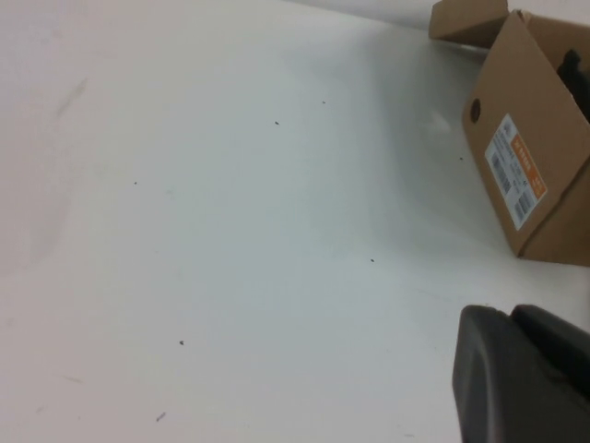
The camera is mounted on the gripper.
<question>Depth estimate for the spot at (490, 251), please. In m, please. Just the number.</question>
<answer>0.489</answer>
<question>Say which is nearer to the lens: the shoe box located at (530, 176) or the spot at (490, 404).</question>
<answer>spot at (490, 404)</answer>
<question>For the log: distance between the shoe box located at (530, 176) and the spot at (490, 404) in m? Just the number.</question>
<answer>0.442</answer>
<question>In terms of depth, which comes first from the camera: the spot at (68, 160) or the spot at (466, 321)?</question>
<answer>spot at (466, 321)</answer>
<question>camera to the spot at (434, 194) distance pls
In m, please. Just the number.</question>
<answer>0.528</answer>
